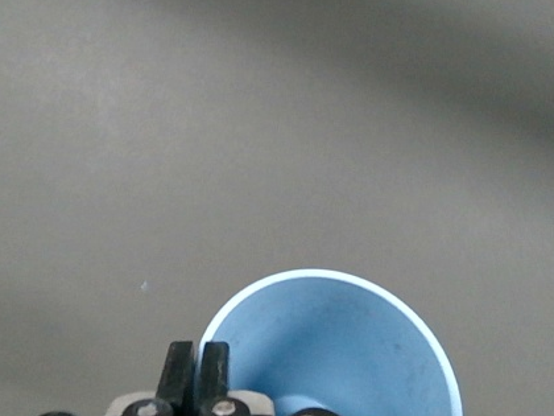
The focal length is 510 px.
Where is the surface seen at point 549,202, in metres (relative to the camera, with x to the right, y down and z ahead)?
(0.275, -0.006, 0.541)

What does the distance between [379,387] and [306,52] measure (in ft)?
1.33

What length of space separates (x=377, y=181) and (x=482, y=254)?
4.99 inches

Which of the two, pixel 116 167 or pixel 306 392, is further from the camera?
pixel 116 167

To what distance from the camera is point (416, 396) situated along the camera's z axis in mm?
166

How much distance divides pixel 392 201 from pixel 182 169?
21.3 centimetres

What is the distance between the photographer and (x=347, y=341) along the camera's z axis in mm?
192

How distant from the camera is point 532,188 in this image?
54.0cm

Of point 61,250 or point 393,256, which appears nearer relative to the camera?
point 61,250

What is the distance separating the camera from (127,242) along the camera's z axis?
0.50 meters

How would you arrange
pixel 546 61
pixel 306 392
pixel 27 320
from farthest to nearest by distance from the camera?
pixel 546 61 > pixel 27 320 > pixel 306 392

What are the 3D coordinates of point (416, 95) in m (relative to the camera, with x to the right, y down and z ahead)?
(0.141, -0.115, 0.535)

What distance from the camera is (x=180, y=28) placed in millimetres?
516

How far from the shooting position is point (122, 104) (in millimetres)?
505

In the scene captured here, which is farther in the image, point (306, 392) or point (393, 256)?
point (393, 256)

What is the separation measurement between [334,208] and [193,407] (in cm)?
38.7

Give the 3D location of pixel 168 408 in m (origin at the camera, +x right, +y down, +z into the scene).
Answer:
(-0.026, 0.047, 0.119)

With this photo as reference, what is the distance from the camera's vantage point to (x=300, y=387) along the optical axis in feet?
0.75

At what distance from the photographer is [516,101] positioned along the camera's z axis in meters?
0.54

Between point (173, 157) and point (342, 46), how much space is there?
0.680 ft

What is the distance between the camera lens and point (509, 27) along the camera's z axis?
0.55m

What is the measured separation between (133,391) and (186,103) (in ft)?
0.95

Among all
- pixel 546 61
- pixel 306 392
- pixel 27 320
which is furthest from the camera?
pixel 546 61
